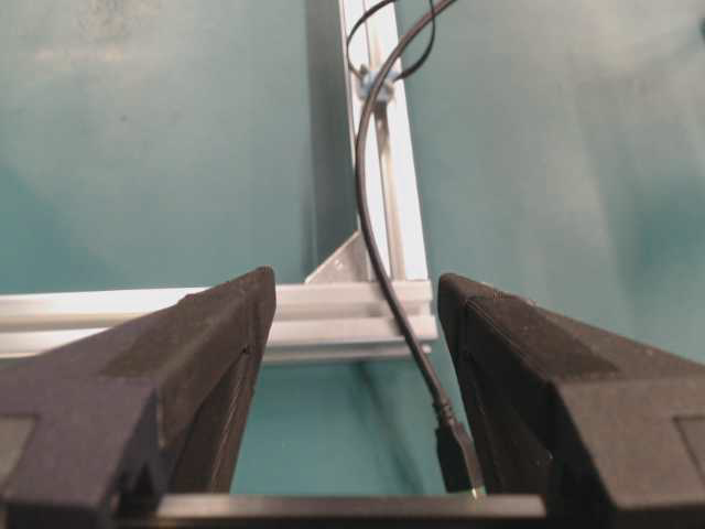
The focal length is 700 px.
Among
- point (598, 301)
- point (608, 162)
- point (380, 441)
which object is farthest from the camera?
point (608, 162)

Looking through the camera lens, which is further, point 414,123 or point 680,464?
point 414,123

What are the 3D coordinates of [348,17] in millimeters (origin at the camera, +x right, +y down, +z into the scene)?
(5, -145, 418)

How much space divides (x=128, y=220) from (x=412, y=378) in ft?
0.563

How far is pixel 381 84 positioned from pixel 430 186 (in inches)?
2.48

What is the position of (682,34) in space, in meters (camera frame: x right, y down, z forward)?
(0.227, -0.150, 0.463)

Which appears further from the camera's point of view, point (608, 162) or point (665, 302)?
point (608, 162)

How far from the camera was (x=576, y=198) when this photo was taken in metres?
0.398

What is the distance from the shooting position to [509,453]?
4.54 inches

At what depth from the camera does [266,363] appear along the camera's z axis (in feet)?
1.112

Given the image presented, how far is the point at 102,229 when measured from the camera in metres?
0.372

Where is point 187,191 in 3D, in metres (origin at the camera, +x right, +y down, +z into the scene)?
(-0.084, -0.038, 0.386)

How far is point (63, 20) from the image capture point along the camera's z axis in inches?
17.18

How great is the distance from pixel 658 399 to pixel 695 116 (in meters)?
0.414

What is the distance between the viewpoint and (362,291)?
13.17 inches

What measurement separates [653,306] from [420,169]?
0.480 feet

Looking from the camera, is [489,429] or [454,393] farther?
[454,393]

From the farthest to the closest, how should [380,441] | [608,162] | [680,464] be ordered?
[608,162] → [380,441] → [680,464]

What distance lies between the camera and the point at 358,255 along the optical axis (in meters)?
0.348

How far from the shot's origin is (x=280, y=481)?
31.9 centimetres

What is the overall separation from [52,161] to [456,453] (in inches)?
10.50

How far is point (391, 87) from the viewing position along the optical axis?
0.383 metres
